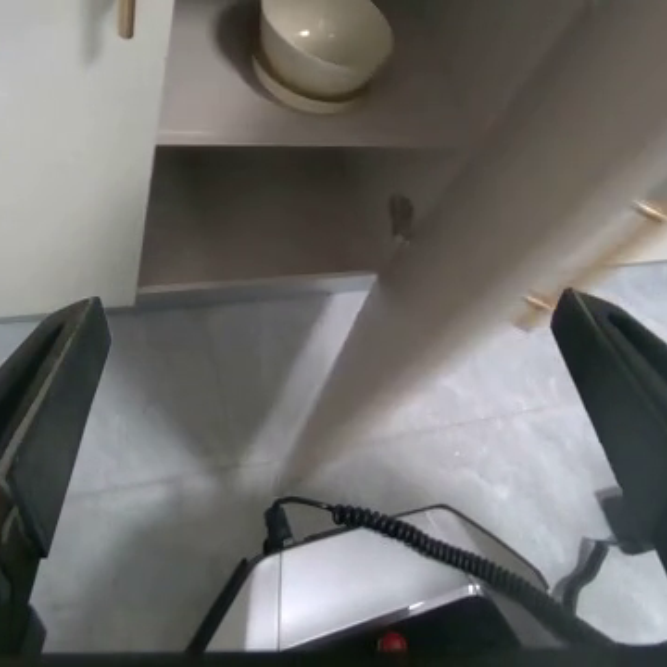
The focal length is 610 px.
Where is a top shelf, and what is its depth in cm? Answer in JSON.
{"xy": [208, 102], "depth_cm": 63.1}
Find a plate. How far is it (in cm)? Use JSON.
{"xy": [295, 97], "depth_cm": 64.6}
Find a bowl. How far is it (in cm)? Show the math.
Pixel: (325, 37)
Edge pixels: (260, 53), (391, 53)
Apparent size = 391 − 260 = 131 px
Actual size ≈ 14.0 cm
Depth = focal length × actual size ÷ apparent size = 610 × 14.0 ÷ 131 = 65.2 cm
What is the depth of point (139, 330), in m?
0.940
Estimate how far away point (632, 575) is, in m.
1.022
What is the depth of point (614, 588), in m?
1.001
